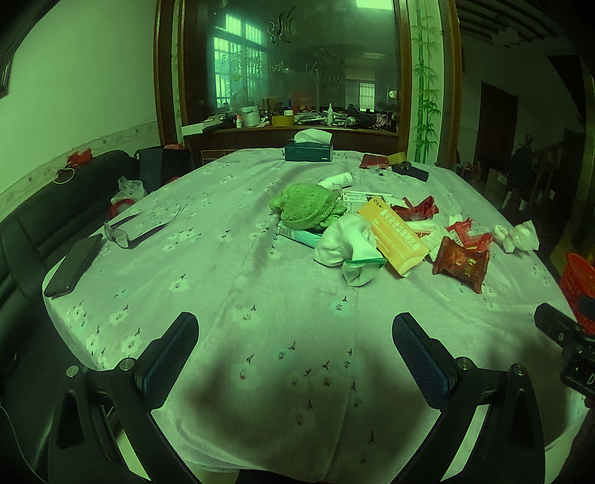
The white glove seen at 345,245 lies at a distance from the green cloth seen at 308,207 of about 79 millimetres.
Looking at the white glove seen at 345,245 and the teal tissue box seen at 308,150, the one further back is the teal tissue box.
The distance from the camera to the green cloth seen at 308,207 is 272 millimetres.
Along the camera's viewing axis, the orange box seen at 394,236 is 249 millimetres out.
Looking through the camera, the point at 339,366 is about 156 millimetres away.
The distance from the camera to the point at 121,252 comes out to 294 millimetres.
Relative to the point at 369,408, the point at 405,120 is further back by 712 millimetres.
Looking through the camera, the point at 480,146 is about 3015 millimetres away.
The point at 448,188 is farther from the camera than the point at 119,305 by 321 millimetres.
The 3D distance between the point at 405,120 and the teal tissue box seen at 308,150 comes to 563 millimetres.
